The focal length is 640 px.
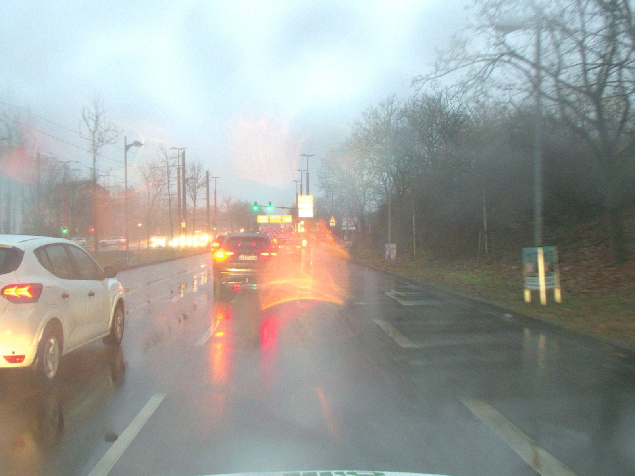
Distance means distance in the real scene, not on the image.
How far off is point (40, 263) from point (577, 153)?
2396 cm

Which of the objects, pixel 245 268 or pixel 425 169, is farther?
pixel 425 169

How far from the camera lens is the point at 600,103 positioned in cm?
1844

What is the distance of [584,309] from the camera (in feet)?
41.3

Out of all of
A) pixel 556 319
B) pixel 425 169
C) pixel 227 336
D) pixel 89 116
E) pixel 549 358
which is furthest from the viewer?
pixel 425 169

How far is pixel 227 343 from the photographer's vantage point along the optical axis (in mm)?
16603

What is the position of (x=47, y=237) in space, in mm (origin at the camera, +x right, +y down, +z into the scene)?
(-2916, -12, 6849)

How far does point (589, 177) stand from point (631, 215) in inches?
201

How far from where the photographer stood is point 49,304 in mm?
6226

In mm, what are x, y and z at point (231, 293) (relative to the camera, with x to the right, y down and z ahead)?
(-2256, 1385, 16800)

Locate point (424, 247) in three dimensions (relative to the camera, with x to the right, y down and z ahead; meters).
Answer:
(6.88, 0.57, 41.53)

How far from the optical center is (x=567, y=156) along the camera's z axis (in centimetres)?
2664

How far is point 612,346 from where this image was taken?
9156mm

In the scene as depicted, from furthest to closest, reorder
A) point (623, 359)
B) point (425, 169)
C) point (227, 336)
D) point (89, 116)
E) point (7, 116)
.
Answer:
1. point (425, 169)
2. point (89, 116)
3. point (7, 116)
4. point (227, 336)
5. point (623, 359)

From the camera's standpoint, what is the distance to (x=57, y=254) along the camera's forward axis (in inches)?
227

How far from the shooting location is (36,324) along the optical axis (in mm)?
5835

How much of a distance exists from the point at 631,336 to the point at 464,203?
28714 mm

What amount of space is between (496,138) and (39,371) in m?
32.0

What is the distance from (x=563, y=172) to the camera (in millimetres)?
25678

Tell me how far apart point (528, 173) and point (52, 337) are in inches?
1027

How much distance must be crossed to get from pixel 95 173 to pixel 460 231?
17686 mm

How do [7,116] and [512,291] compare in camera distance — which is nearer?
[512,291]

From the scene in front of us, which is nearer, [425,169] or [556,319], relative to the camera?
[556,319]
